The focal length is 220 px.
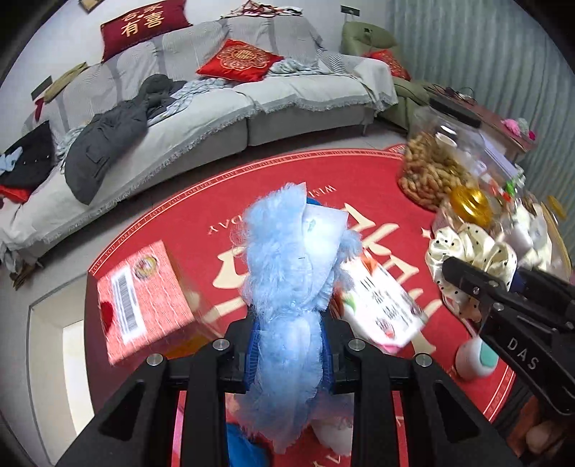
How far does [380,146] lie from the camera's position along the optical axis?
1.343 metres

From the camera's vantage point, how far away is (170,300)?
4.96 inches

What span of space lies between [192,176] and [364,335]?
4.139 ft

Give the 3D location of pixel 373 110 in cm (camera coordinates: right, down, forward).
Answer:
(54.8, -88.6, 118.2)

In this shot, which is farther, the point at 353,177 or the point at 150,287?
the point at 353,177

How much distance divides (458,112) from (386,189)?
0.222 m

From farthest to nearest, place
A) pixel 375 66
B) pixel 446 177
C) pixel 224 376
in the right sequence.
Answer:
pixel 375 66 > pixel 446 177 > pixel 224 376

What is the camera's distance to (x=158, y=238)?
1.159 feet

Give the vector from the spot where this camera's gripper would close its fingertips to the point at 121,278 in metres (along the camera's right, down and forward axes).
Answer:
(-0.129, -0.009, 0.003)

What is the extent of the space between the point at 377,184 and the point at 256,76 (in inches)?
40.22

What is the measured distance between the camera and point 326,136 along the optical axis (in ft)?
4.548

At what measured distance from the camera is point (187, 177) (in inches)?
45.28

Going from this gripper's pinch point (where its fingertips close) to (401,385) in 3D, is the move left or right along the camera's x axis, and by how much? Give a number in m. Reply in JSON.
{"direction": "right", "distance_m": 0.041}

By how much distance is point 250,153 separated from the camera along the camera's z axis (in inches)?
48.45

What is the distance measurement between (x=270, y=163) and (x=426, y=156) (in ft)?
1.101

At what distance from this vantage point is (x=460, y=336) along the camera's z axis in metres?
0.229

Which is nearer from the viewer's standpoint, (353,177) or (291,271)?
(291,271)

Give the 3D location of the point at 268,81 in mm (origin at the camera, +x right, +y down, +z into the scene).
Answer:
(-113, -866, 927)

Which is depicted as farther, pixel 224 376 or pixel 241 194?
pixel 241 194

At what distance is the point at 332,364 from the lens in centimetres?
6.9

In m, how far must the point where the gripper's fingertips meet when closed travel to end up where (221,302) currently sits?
0.181

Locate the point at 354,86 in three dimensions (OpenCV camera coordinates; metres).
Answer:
(0.380, -0.941, 1.018)

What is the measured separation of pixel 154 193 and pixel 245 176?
0.967 meters

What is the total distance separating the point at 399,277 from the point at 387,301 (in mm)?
138

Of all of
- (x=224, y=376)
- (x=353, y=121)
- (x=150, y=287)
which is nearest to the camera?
(x=224, y=376)

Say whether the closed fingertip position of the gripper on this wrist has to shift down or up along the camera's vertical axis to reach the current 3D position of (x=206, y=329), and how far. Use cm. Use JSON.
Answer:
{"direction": "down", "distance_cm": 2.6}

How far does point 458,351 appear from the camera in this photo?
20.9 centimetres
